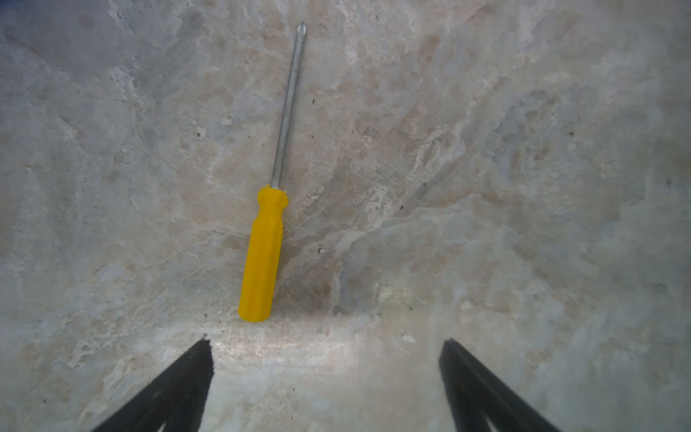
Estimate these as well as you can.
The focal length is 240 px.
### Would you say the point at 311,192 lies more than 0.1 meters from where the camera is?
Yes.

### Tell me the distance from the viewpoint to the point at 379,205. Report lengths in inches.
6.0 inches.

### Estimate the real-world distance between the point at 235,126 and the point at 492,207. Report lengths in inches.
6.6 inches.

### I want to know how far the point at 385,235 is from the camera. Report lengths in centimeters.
15.2 centimeters.

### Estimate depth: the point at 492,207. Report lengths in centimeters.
15.7 centimeters.

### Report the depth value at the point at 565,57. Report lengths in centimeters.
16.1 centimeters.

